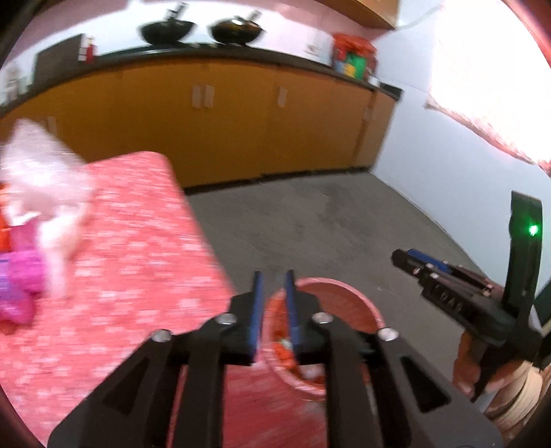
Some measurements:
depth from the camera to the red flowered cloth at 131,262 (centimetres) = 17.7
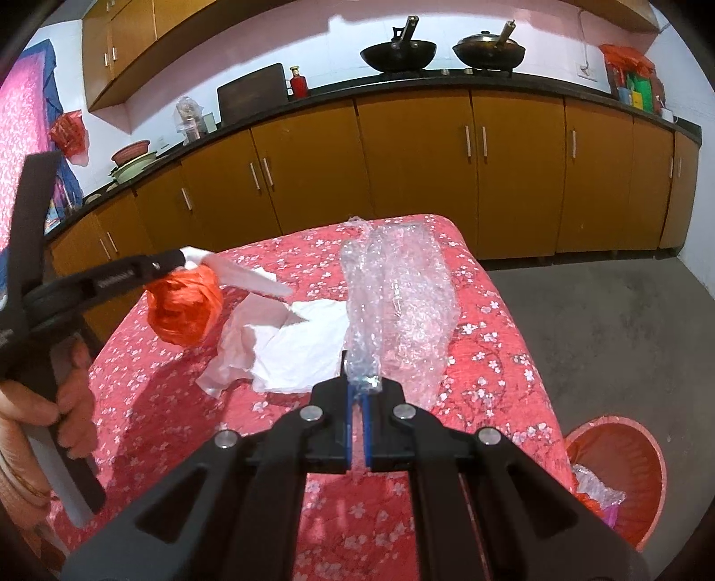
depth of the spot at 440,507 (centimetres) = 4.3
